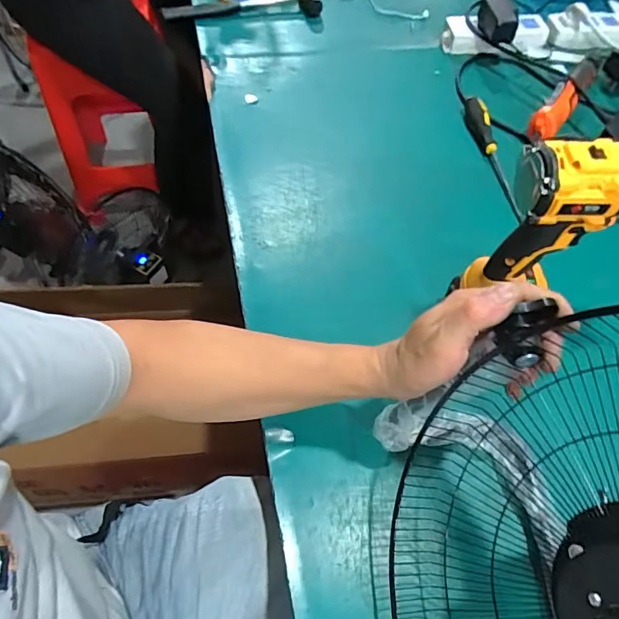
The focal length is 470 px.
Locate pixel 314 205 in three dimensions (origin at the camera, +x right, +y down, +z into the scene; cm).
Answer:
(1.1, -13.3, 67.3)

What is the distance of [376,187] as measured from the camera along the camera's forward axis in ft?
2.28

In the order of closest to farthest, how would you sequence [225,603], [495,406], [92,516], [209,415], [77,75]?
[495,406] → [209,415] → [225,603] → [92,516] → [77,75]

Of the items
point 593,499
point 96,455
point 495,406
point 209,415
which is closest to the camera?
point 593,499

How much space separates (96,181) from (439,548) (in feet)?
4.83

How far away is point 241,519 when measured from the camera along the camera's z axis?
0.49 m

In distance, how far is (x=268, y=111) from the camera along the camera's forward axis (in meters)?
0.78

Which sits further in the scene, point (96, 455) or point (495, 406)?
point (96, 455)

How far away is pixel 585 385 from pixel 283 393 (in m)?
0.23

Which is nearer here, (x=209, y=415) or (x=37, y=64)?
(x=209, y=415)

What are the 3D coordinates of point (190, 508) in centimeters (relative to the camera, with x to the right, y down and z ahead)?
(-13.2, 22.8, 51.3)

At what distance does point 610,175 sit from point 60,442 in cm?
85.0

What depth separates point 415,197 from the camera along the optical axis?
680 millimetres

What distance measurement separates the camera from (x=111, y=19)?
129.1cm

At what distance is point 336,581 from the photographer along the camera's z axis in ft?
1.35

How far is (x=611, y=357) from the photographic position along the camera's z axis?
0.29 meters

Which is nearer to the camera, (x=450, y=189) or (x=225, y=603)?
(x=225, y=603)

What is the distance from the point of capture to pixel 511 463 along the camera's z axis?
1.154 feet

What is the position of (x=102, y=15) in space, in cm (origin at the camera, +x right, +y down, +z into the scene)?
(-48.1, -67.5, 128.2)

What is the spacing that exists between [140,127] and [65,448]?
4.068 ft

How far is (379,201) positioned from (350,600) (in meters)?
0.50

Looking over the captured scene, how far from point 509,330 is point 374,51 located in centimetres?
70.7

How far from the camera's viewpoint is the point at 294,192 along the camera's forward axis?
0.68 m
